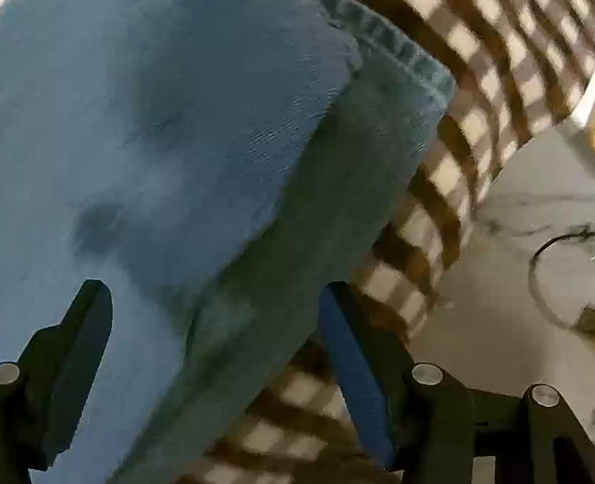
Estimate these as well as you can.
Operator: Please report how much more distance separates the camera from pixel (437, 184) than from pixel (213, 300). Measure in m.
Robot: 0.039
Operator: Please report how much more distance separates the camera from pixel (319, 402) than from pixel (108, 428). Measure in m.
Robot: 0.052
Operator: the camera and pixel (110, 382) more than 0.075 m apart?
Robot: yes
Operator: Is the separation between pixel (168, 336) and the camera under 0.24 m?
Robot: yes
Operator: Range to pixel (302, 114)? Measure in m.
Robot: 0.174
Operator: How far are pixel (437, 184) and pixel (110, 382) from each other? Measure in m.
Robot: 0.187
